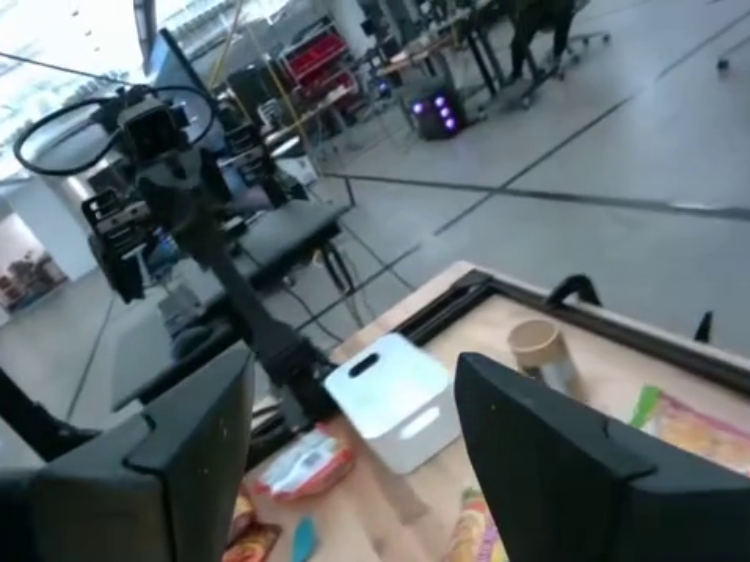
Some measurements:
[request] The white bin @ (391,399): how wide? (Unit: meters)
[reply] 0.142 metres
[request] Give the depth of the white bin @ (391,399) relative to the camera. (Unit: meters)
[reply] 0.678 metres
